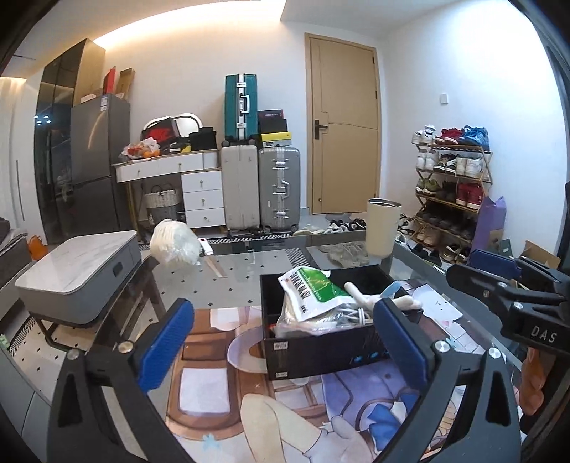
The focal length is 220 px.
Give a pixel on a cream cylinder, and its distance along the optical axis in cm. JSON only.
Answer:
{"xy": [383, 228], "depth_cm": 45.0}

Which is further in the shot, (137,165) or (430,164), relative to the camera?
(137,165)

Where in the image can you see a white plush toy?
(371, 303)

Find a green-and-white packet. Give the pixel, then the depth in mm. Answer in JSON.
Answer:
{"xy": [310, 289], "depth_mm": 217}

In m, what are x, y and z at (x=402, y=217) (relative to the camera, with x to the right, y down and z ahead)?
(1.156, -0.184, 1.911)

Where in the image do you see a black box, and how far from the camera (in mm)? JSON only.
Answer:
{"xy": [321, 353], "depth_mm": 193}

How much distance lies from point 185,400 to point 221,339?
10.4 cm

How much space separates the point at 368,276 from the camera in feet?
0.995

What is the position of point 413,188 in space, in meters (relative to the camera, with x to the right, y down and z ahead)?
(1.330, -0.488, 1.923)

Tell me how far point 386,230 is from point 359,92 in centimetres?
233.5

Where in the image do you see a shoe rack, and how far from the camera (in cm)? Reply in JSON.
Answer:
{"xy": [452, 199], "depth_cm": 122.5}

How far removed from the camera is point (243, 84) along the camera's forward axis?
1.446 metres

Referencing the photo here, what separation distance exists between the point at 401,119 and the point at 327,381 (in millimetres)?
2514

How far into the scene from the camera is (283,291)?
0.293 m

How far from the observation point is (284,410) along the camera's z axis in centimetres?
16.8

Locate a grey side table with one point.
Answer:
[78,271]

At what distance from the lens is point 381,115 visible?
2111 mm

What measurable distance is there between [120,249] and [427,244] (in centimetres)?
203.9

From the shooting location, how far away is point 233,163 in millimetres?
1641

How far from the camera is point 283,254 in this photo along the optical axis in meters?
0.527

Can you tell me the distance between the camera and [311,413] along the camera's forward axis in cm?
16.3

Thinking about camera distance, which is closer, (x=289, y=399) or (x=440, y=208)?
(x=289, y=399)

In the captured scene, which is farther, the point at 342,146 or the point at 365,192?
the point at 365,192
